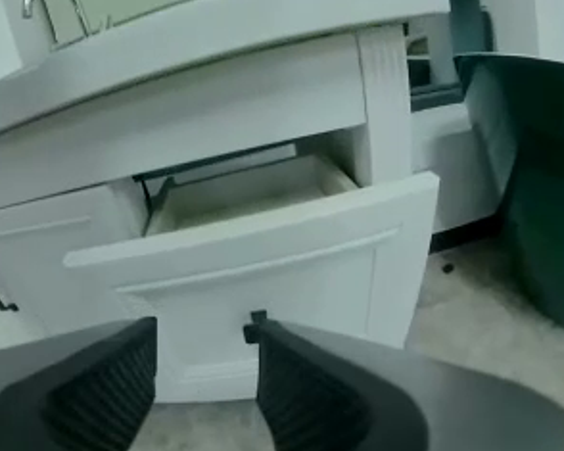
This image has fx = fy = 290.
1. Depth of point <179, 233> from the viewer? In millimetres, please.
Looking through the camera, point <179, 233> is about 201 millimetres away.
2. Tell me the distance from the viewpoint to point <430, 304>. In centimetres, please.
Measured from the camera, point <430, 304> is 89.5 centimetres away.
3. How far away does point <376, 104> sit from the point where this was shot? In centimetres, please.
Point <376, 104> sits 28.3 centimetres from the camera.
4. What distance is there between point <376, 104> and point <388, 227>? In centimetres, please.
The distance separating point <376, 104> and point <388, 227> is roughly 13.5 centimetres.
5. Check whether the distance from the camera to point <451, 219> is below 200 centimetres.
yep
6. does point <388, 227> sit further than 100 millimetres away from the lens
yep
